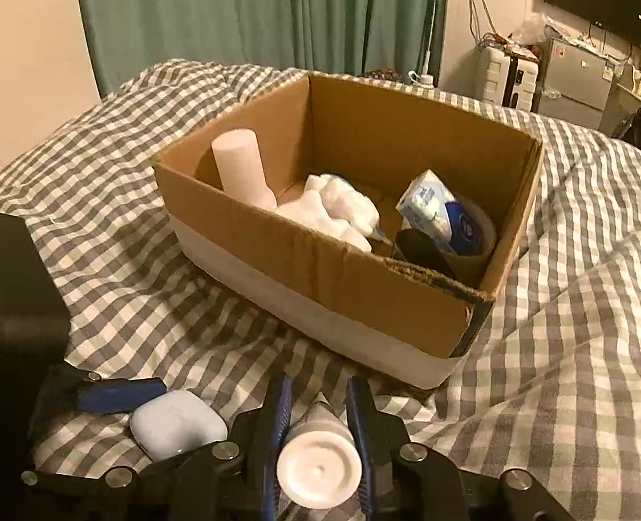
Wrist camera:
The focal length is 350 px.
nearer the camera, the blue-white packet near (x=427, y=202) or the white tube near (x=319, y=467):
white tube
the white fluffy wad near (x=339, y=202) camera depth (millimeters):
264
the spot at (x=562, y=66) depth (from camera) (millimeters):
1250
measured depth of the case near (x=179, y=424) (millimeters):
158
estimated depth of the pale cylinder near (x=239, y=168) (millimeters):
233
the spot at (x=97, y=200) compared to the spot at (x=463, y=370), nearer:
spot at (x=463, y=370)
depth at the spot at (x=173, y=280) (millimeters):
262
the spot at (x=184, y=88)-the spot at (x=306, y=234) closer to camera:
spot at (x=306, y=234)
